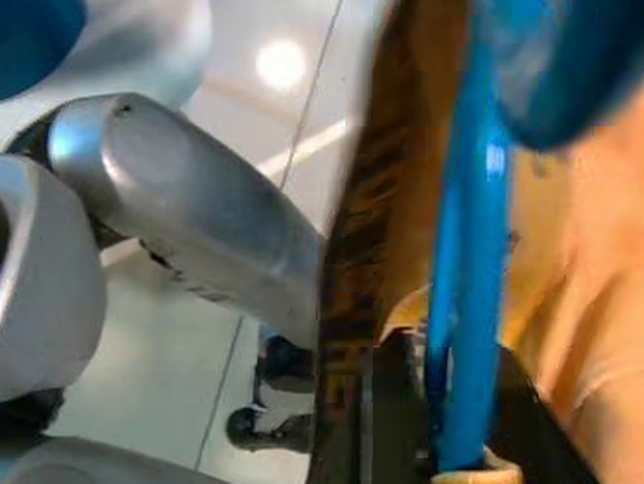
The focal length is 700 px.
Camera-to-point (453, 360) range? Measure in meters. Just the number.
0.065

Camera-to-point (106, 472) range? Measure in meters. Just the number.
0.362

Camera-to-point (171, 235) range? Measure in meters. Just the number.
0.432

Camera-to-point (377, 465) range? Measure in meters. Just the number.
0.071

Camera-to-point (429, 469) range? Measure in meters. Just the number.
0.070

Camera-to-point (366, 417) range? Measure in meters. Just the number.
0.077

